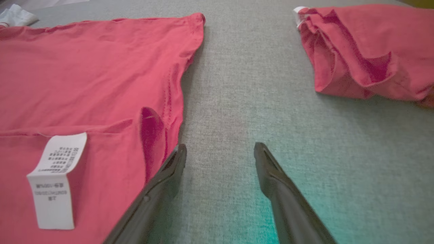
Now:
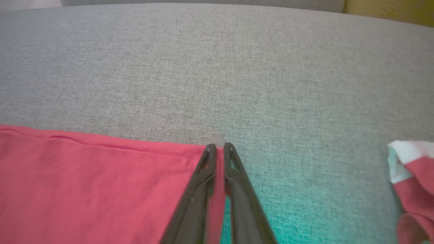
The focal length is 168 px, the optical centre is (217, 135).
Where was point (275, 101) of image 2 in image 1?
[234, 9]
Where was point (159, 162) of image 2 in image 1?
[170, 27]
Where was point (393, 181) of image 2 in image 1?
[297, 27]
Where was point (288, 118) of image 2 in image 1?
[241, 13]
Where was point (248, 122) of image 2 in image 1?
[219, 15]
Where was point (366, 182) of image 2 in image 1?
[283, 30]
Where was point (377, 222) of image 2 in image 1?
[289, 41]
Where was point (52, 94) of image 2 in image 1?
[103, 16]
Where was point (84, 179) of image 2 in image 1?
[128, 34]
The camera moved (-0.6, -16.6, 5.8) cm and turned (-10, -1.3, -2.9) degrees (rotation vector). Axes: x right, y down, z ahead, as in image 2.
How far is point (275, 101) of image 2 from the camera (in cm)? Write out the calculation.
Same point in image 1: (234, 9)
Lens distortion: small
Corrected for the turn = (234, 9) rotated by (10, 1.3, 2.9) degrees = (249, -43)
Parallax in y = -43 - 101 = -144 px
Pixels from centre = -43 - 135 = -178 px
Depth = (focal length * move down - pixels from centre * move ahead) / parallax = (168 * (-16.6) - (-178) * 5.8) / (-144) = (-2788.8 - (-1032.4)) / (-144) = -1756.4 / (-144) = 12.2 cm
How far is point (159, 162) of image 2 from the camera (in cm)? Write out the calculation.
Same point in image 1: (170, 27)
Lens distortion: small
Corrected for the turn = (170, 27) rotated by (10, 1.3, 2.9) degrees = (175, -22)
Parallax in y = -22 - 162 = -184 px
Pixels from centre = -22 - 135 = -157 px
Depth = (focal length * move down - pixels from centre * move ahead) / parallax = (168 * (-16.6) - (-157) * 5.8) / (-184) = (-2788.8 - (-910.6)) / (-184) = -1878.2 / (-184) = 10.2 cm
